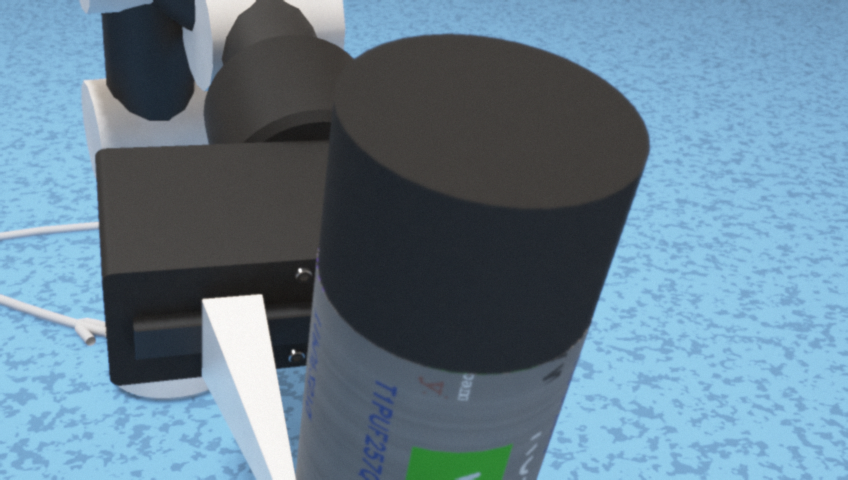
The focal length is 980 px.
In this picture, how far from the camera is the spot at (251, 238)? A rough figure will do. Spell it out.
twenty-nine centimetres

Tell me the distance from the viewpoint to the spot at (143, 133). A rough figure will do. Spell it out.
forty-seven centimetres

Would the spot at (124, 338) be farther from the viewpoint than the spot at (841, 444)? Reply YES or NO.
NO

